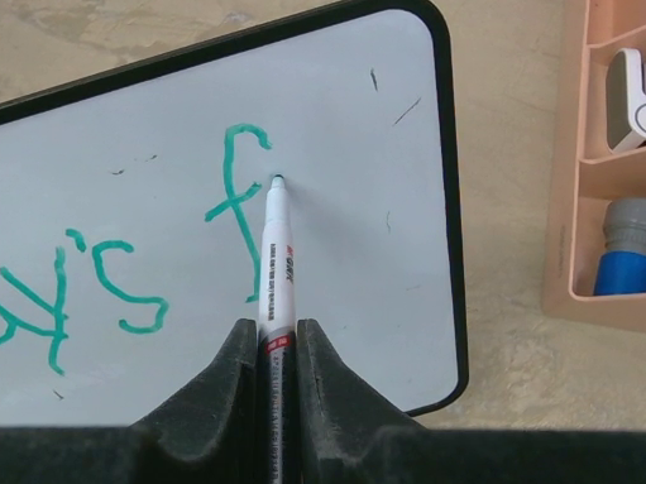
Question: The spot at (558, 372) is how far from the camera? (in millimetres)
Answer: 324 mm

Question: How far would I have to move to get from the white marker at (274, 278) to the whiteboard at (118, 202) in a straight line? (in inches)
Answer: 2.9 in

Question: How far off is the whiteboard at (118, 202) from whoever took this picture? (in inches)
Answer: 7.6 in

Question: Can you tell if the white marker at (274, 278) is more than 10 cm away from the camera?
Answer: yes

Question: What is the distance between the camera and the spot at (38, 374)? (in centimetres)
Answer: 22.8 cm

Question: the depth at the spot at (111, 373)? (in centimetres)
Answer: 23.5 cm

